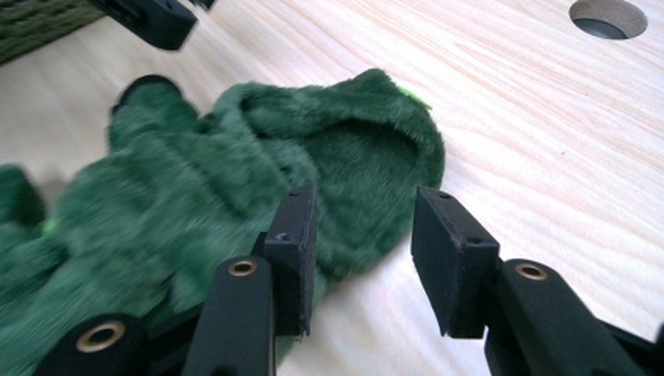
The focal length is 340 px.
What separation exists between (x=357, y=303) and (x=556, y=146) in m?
0.14

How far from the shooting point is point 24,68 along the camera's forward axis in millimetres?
267

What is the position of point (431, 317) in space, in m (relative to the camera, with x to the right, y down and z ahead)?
(0.046, 0.060, 0.157)

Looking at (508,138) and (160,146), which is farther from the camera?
(508,138)

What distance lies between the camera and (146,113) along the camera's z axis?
16.5 cm

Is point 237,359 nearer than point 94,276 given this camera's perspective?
Yes

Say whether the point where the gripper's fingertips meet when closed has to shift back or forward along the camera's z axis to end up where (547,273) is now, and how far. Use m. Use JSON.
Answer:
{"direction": "back", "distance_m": 0.046}

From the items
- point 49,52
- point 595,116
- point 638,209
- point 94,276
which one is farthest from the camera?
point 49,52

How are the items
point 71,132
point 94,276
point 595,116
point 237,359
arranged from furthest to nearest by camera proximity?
point 71,132 → point 595,116 → point 94,276 → point 237,359

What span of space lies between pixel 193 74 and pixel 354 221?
0.17 meters

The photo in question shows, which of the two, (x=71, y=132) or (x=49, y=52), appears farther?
(x=49, y=52)

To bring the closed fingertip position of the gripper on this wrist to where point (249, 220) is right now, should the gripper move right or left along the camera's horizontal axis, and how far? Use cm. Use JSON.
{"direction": "left", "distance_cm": 4.3}

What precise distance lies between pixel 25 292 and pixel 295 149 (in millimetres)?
135

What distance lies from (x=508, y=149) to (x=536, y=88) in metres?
0.05

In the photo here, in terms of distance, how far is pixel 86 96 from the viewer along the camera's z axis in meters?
0.25

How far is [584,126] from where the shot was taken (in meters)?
0.20

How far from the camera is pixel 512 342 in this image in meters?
0.06

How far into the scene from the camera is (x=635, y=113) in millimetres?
201

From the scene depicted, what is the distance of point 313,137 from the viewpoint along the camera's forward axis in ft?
0.61

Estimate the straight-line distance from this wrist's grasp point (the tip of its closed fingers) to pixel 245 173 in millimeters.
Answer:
63

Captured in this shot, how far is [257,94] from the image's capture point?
0.19m

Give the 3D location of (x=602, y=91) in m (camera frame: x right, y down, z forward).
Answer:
(0.169, -0.060, 0.211)

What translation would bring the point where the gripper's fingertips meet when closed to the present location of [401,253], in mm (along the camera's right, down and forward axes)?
(27, 27, 60)

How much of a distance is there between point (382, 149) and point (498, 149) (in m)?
0.07

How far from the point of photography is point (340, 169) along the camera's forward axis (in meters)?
0.18

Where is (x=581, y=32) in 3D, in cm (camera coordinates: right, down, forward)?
(17.5, -10.9, 23.7)

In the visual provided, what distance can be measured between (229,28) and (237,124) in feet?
0.46
